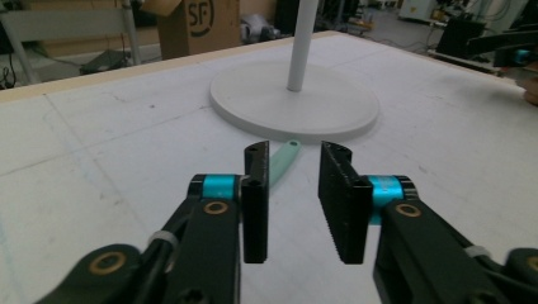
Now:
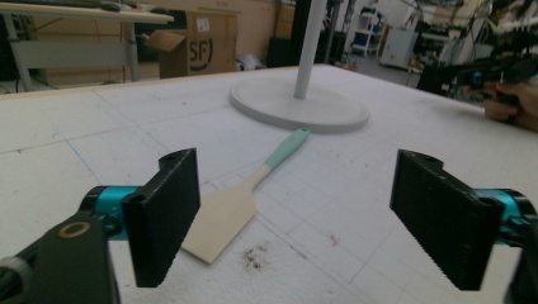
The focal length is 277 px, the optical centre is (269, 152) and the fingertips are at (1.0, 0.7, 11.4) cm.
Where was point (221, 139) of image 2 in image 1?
[186, 165]
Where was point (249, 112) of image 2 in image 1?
[228, 116]
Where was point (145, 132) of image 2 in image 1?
[92, 159]
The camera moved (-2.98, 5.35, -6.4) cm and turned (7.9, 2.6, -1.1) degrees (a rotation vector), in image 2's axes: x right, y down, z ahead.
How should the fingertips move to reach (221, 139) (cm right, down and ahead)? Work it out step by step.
In image 1: (186, 165)
Lens distortion: small
Corrected for the turn = (186, 165) rotated by (-7.9, -2.6, 1.1) degrees = (170, 202)
Parallax in y = 202 - 139 = 63 px
Pixels from centre = 202 - 152 = 50 px
Depth = (focal length * move down - pixels from centre * move ahead) / parallax = (277 * 5.35 - 50 * (-6.4)) / 63 = (1481.95 - (-320)) / 63 = 1801.95 / 63 = 28.6 cm
Right of the camera = (x - centre x) * depth / focal length = (221 - 269) * 28.6 / 277 = -5.0 cm
Down from the camera = (y - centre y) * depth / focal length = (139 - 152) * 28.6 / 277 = -1.3 cm
Offset = (right, down, depth) - fingertips = (-5.0, -1.3, 28.6) - (1.0, 0.7, 11.4) = (-6.0, -2.0, 17.2) cm
Would closing now pinch that exact spot? no
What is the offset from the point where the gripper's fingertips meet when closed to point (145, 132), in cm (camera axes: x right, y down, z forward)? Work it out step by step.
In image 1: (92, 159)
Lens distortion: small
Corrected for the turn = (92, 159) rotated by (-7.9, -2.6, 1.1) degrees = (71, 195)
Parallax in x = 71 - 145 = -74 px
Pixels from centre = 71 - 269 = -198 px
Depth = (focal length * move right - pixels from centre * move ahead) / parallax = (277 * (-2.98) - (-198) * (-6.4)) / (-74) = (-825.46 - 1267.2) / (-74) = -2092.66 / (-74) = 28.3 cm
Right of the camera = (x - centre x) * depth / focal length = (145 - 269) * 28.3 / 277 = -12.7 cm
Down from the camera = (y - centre y) * depth / focal length = (132 - 152) * 28.3 / 277 = -2.0 cm
Offset = (right, down, depth) - fingertips = (-12.7, -2.0, 28.3) - (1.0, 0.7, 11.4) = (-13.7, -2.7, 16.9) cm
Would closing now pinch that exact spot? no
